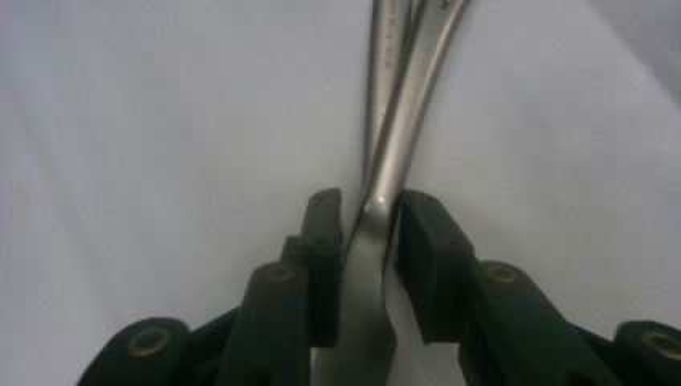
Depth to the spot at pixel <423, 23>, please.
115 millimeters

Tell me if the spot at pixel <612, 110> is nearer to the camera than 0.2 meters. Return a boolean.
true

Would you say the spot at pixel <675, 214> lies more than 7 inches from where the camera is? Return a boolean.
false

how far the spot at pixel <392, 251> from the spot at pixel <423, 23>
75 millimeters

